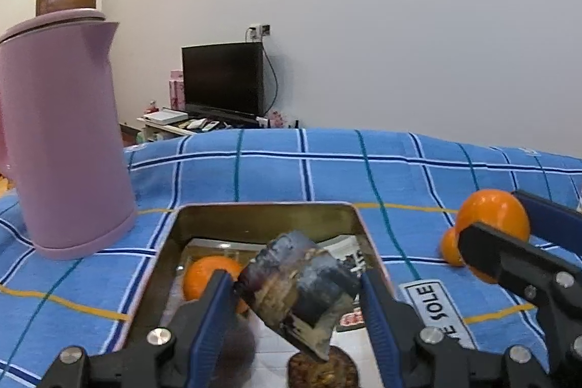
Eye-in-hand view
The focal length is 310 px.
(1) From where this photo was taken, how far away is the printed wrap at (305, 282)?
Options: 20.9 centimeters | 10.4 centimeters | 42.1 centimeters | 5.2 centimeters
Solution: 10.4 centimeters
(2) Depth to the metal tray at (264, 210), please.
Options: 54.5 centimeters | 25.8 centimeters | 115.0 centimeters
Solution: 25.8 centimeters
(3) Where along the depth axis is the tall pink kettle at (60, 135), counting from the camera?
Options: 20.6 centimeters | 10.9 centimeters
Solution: 20.6 centimeters
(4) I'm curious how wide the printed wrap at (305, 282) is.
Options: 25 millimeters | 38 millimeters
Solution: 38 millimeters
